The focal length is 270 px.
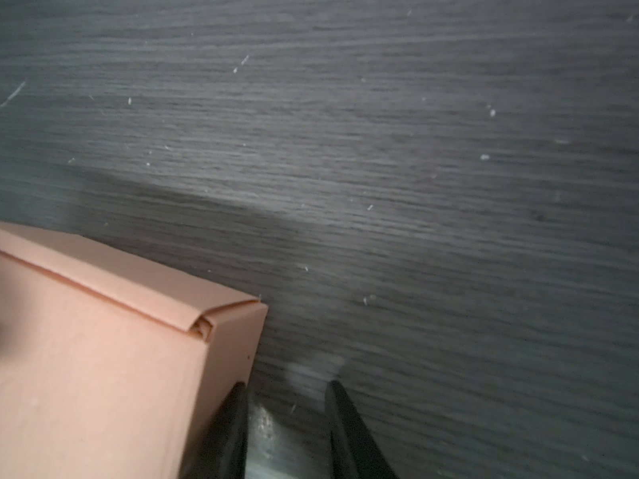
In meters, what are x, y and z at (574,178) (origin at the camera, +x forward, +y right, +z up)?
(0.094, 0.078, 0.018)

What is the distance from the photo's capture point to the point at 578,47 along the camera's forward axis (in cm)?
9.6

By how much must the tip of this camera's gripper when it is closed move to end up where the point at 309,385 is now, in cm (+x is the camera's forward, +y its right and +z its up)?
(0.7, 0.8, 0.0)

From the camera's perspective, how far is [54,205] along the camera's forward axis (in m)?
0.123

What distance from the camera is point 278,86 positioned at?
0.110 m

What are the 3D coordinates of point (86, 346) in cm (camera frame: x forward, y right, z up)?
(6.9, -6.6, -2.9)

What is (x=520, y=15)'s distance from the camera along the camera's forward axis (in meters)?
0.099

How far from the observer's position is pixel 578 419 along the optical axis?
8.9 cm

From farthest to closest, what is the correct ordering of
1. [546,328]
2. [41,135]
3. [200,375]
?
1. [41,135]
2. [546,328]
3. [200,375]

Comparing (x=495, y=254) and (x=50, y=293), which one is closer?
(x=50, y=293)

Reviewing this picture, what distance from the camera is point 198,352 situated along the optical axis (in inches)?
2.55

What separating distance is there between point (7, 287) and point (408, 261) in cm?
13.4

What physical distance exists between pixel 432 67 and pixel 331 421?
118 mm

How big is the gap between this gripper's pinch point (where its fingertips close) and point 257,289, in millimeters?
37

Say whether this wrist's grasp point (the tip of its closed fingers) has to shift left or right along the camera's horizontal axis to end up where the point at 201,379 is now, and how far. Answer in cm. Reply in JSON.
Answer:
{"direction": "left", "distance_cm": 1.8}

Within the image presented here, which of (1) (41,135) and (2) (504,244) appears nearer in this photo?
(2) (504,244)

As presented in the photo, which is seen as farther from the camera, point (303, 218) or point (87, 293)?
point (303, 218)

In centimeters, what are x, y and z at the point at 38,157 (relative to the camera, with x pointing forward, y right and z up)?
(12.6, -14.9, 4.1)

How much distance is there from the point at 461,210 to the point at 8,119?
230mm

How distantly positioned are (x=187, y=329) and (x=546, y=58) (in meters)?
0.135

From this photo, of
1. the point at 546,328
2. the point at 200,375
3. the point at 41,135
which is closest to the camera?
the point at 200,375

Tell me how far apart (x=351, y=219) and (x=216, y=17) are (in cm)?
10.4

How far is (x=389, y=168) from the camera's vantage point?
3.99 inches

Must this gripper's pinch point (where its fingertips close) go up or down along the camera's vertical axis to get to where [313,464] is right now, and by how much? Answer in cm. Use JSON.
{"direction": "down", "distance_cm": 2.6}

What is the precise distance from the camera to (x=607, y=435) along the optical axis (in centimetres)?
8.8

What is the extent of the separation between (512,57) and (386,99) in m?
0.041

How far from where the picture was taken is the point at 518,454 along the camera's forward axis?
9.0 cm
